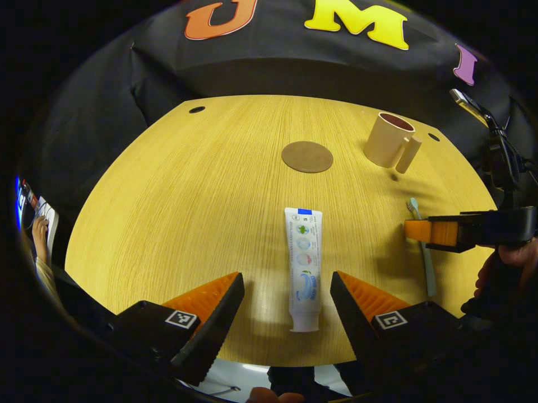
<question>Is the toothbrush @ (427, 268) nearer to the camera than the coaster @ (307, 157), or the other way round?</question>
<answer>When the coaster @ (307, 157) and the toothbrush @ (427, 268) are compared by distance to the camera, the closer is the toothbrush.</answer>
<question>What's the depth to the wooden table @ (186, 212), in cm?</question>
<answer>The distance between the lens and the wooden table @ (186, 212) is 22.4 centimeters.</answer>
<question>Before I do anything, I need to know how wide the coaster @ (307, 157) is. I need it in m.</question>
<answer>The coaster @ (307, 157) has a width of 0.093 meters.</answer>
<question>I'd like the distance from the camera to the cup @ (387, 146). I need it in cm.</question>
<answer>Relative to the camera, the cup @ (387, 146) sits at a depth of 26.4 centimeters.</answer>
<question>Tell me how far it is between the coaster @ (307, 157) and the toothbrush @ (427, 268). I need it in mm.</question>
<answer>The estimated distance from the toothbrush @ (427, 268) to the coaster @ (307, 157) is 285 millimeters.</answer>
